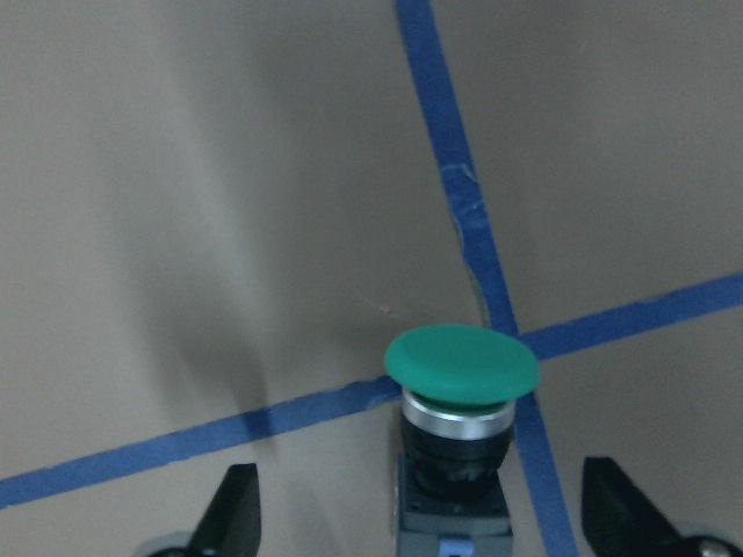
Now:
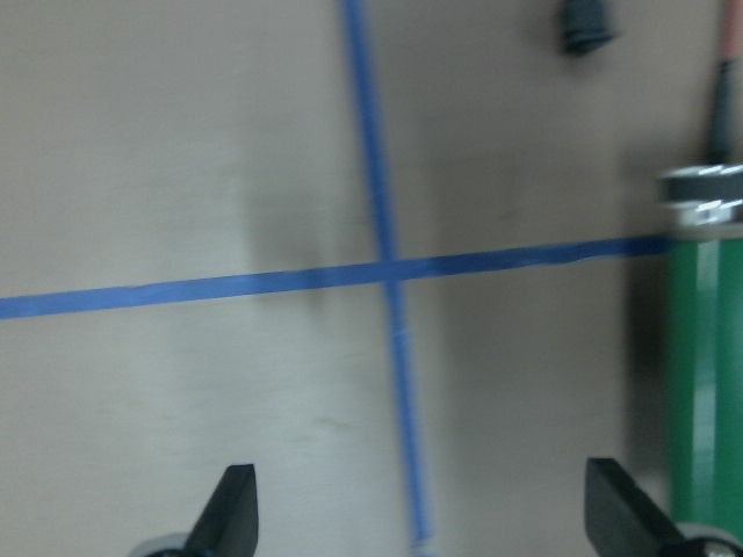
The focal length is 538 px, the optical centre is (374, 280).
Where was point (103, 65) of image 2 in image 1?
out of view
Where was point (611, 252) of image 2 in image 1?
out of view
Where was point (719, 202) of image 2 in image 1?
out of view
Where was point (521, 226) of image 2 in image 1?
out of view
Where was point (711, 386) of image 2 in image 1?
out of view
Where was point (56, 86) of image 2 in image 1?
out of view
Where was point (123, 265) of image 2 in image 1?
out of view
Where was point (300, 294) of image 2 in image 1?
out of view
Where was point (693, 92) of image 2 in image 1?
out of view
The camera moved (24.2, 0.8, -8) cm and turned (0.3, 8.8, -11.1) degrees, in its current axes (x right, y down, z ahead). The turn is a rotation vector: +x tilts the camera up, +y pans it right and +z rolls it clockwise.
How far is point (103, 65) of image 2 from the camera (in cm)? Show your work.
Same point in image 1: out of view, so can't triangulate
Depth ≈ 23.9 cm
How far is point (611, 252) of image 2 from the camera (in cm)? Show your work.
Same point in image 1: out of view, so can't triangulate
Depth ≈ 27.2 cm
